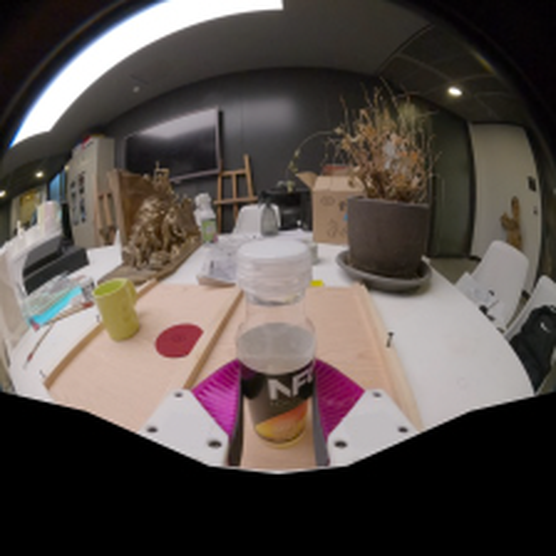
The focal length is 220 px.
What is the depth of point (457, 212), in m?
2.407
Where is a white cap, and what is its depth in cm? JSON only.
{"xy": [266, 269], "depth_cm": 8.9}
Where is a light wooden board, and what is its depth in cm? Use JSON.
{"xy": [120, 383], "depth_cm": 21.9}
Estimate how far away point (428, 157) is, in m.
2.079
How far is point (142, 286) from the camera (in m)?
0.497
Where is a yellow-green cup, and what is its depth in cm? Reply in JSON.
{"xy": [117, 299], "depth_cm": 29.4}
